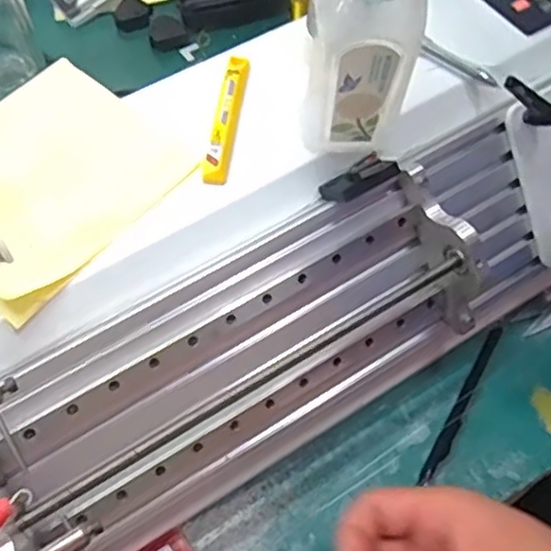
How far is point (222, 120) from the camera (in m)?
0.431
